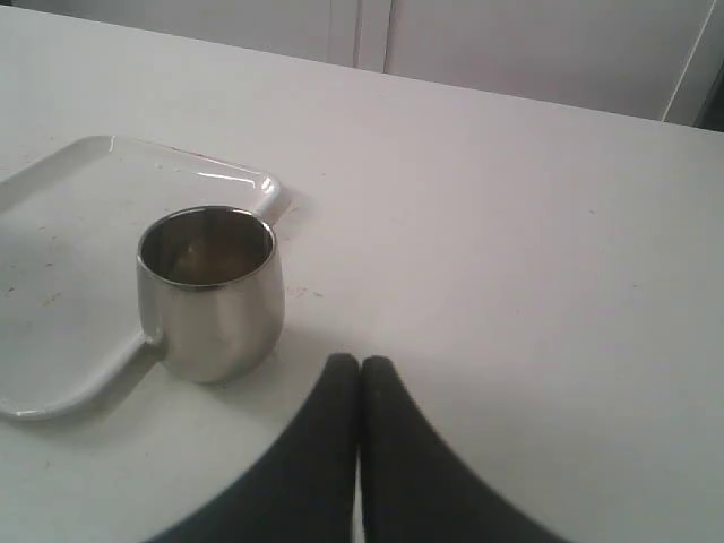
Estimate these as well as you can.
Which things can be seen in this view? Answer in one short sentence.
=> A metal cup, a white tray, a white table and dark gripper fingers are in view.
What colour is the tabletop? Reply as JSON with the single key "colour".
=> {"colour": "white"}
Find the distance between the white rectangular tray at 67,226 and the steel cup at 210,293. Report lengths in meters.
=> I get 0.202 metres.
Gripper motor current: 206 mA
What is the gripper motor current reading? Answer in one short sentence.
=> The gripper motor current is 206 mA.
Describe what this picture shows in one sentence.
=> A shiny metal cup stands at the edge of a white tray on a pale tabletop, with dark gripper fingers reaching in from the bottom.
